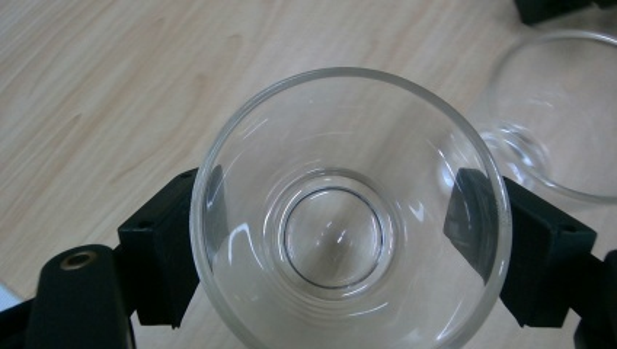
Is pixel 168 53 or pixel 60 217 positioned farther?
pixel 168 53

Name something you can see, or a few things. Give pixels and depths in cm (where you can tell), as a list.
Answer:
- wooden table [109, 87]: 23.6 cm
- clear glass [349, 218]

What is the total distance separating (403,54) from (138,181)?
0.205 meters

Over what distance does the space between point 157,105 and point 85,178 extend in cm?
7.0

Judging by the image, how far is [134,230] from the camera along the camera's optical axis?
2.55 inches

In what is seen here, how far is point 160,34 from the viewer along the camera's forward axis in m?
0.246

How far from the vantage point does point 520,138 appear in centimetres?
20.1

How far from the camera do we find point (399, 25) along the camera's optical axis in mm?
234

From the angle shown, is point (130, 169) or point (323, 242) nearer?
point (323, 242)

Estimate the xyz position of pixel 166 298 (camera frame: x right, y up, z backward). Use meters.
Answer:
(-0.031, -0.028, -0.070)

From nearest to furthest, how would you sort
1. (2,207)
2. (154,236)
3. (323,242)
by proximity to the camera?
(154,236), (323,242), (2,207)

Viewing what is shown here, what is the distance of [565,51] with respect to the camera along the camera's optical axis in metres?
0.214

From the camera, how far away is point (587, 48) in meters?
0.213

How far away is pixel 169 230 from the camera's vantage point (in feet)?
0.228

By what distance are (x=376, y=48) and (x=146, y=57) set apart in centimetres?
17.4

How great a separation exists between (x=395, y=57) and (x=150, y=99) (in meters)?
0.180

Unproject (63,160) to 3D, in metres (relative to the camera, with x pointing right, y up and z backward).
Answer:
(-0.173, 0.010, -0.221)

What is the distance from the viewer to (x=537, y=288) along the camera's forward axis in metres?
0.068
